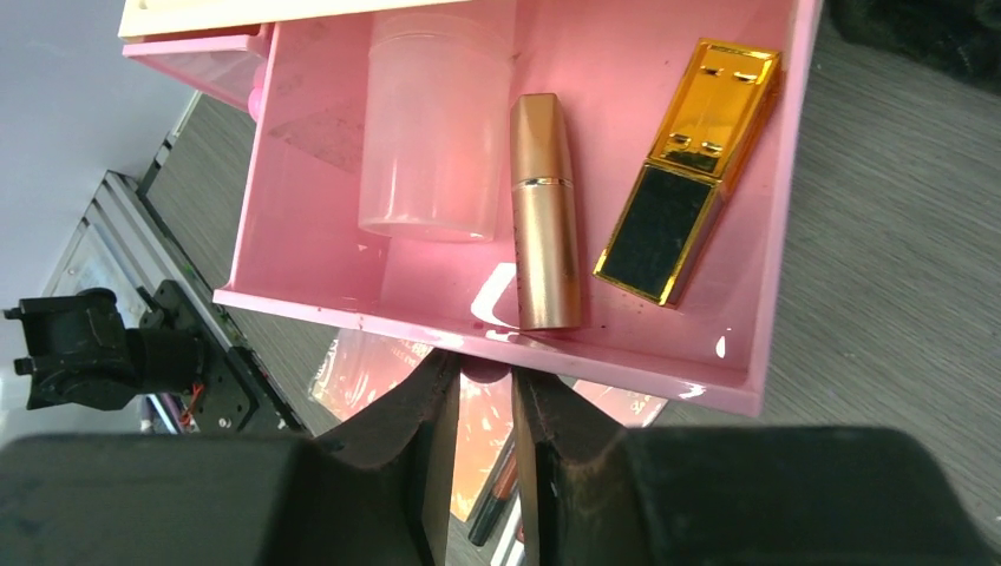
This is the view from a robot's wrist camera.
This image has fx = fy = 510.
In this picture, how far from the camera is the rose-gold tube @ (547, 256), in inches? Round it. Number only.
6
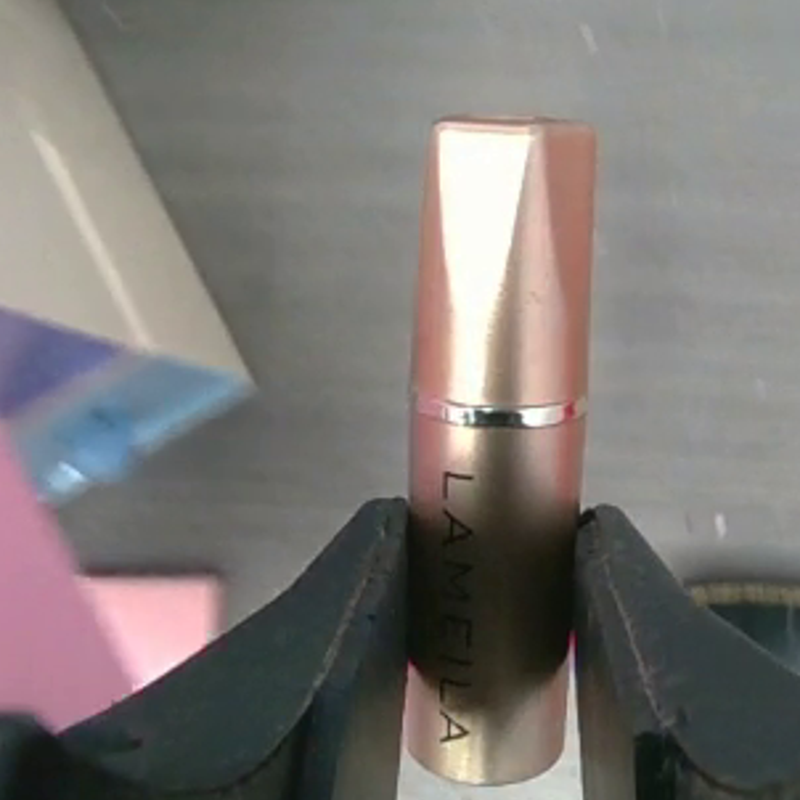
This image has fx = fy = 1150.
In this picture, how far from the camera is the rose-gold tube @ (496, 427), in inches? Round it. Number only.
5
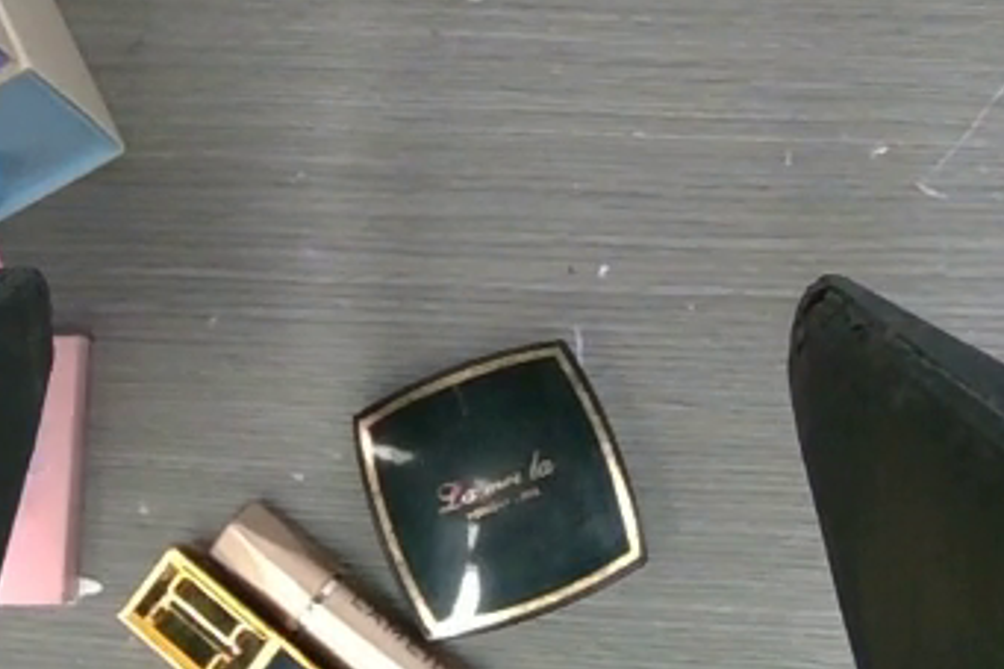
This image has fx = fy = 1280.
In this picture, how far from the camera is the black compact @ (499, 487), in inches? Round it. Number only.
13
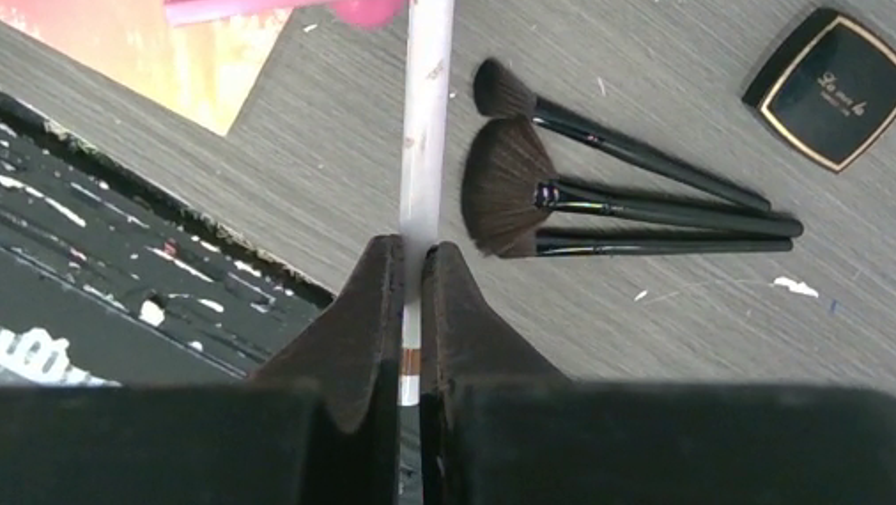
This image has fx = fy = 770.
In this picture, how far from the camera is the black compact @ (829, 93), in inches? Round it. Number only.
15
